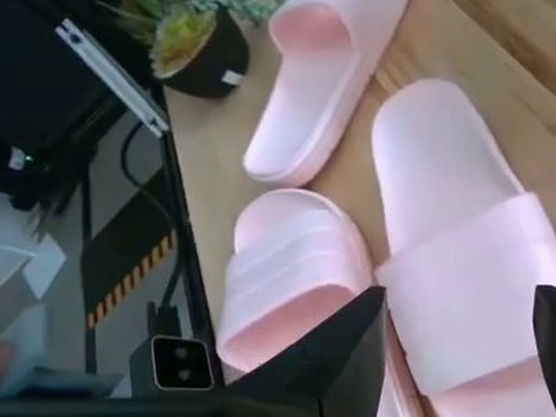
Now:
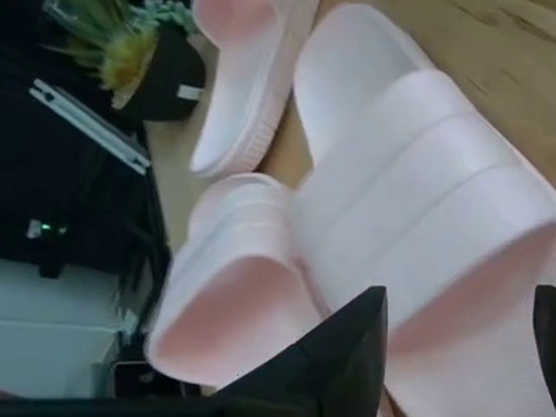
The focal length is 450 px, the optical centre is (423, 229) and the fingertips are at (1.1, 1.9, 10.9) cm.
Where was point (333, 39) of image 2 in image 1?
[419, 107]
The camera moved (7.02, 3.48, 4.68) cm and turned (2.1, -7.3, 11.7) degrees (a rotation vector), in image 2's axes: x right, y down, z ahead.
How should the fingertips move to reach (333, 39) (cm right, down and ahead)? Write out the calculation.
In image 1: (419, 107)
Lens distortion: small
Without the rotation = (419, 107) rotated by (-2.1, 7.3, -11.7) degrees = (453, 122)
Disparity in x = 453 - 333 = 120 px
Pixels from centre = 453 - 423 = 30 px
Depth = (focal length * move right - pixels from centre * move ahead) / disparity = (450 * 7.02 - 30 * 4.68) / 120 = (3159 - 140.4) / 120 = 3018.6 / 120 = 25.2 cm
Right of the camera = (x - centre x) * depth / focal length = (333 - 423) * 25.2 / 450 = -5.0 cm
Down from the camera = (y - centre y) * depth / focal length = (39 - 229) * 25.2 / 450 = -10.6 cm
From the fingertips = (right, down, depth) - fingertips = (-5.0, -10.6, 25.2) - (1.1, 1.9, 10.9) = (-6.1, -12.5, 14.3) cm
Between the fingers? no
